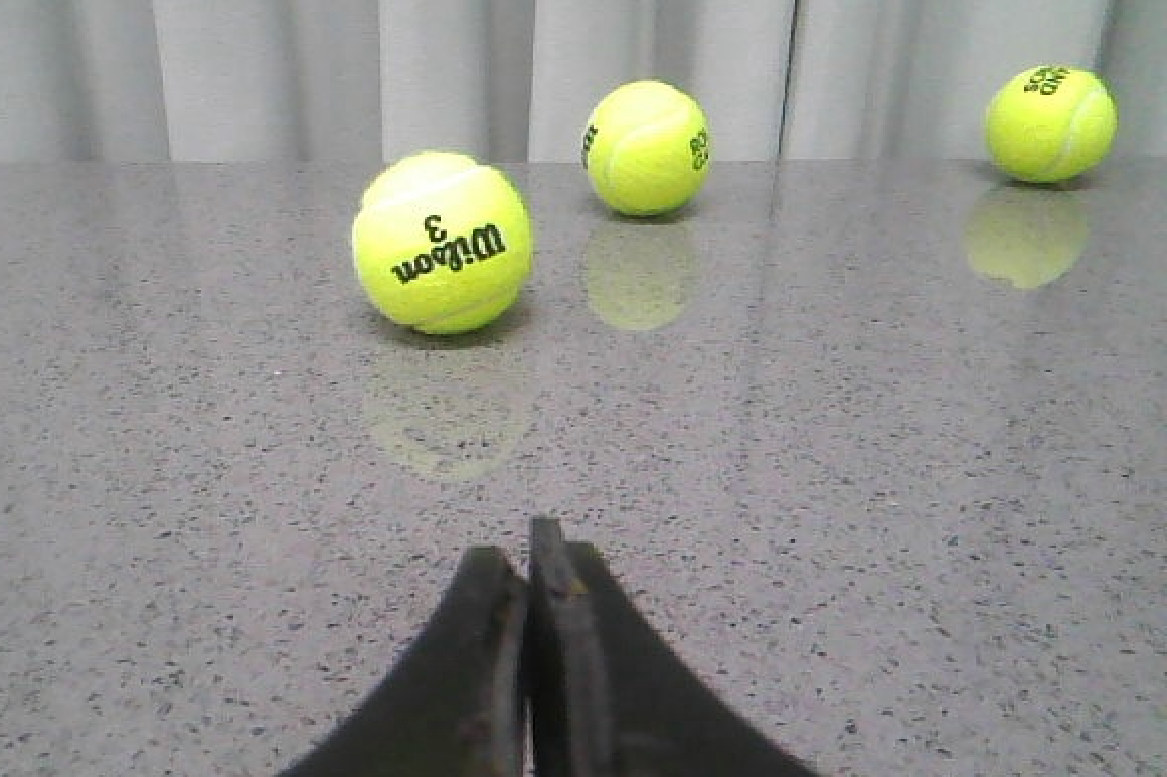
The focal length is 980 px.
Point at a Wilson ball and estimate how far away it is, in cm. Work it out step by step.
Pixel: (443, 244)
Endpoints: (441, 153), (441, 335)
Size in pixels = 335 − 153 = 182 px
Physical size ≈ 6.8 cm
Distance = focal length × physical size / size in pixels = 980 × 6.8 / 182 = 36.6 cm
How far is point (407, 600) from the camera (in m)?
0.244
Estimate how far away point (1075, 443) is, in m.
0.310
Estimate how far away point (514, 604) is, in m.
0.108
